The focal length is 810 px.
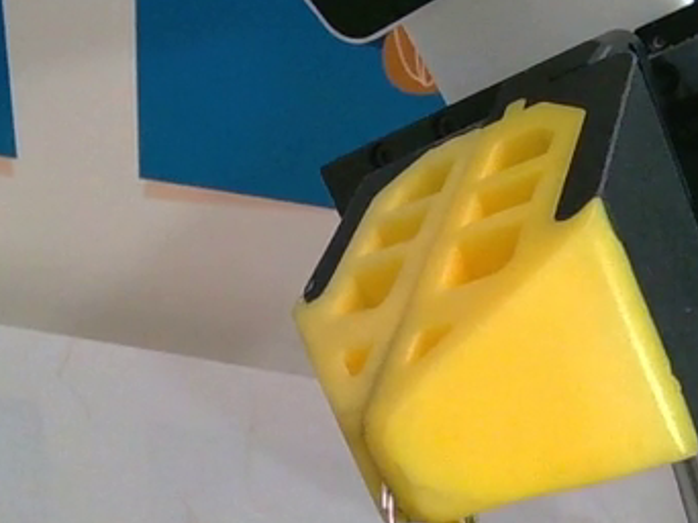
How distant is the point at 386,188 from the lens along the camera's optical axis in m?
0.137

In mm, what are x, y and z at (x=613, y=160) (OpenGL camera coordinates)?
(32, 12, -98)

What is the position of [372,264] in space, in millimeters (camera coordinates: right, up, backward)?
(4, -1, -118)

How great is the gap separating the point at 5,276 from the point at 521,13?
0.720 meters

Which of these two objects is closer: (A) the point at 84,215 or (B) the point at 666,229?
(B) the point at 666,229

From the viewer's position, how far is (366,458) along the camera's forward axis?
0.091m

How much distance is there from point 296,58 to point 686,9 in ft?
1.760

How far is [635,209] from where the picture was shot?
0.098 metres

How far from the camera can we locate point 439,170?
0.426 ft

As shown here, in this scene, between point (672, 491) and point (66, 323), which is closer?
point (672, 491)

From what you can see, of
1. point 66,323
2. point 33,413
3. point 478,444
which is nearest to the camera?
point 478,444

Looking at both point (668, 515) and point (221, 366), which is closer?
point (668, 515)

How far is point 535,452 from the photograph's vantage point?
8.9cm

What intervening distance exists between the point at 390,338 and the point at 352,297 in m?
0.018

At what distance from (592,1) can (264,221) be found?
574 mm

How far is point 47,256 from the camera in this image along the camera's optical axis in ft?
2.489

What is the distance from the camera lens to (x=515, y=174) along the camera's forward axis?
111 mm

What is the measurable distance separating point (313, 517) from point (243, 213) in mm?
293

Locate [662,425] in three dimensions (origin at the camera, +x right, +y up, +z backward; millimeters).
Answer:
(37, -19, -90)

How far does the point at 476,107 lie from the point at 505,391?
7.6 centimetres

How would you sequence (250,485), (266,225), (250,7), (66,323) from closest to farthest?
(250,485), (250,7), (266,225), (66,323)

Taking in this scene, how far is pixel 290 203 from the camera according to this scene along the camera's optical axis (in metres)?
0.696

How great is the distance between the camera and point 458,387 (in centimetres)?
8.8
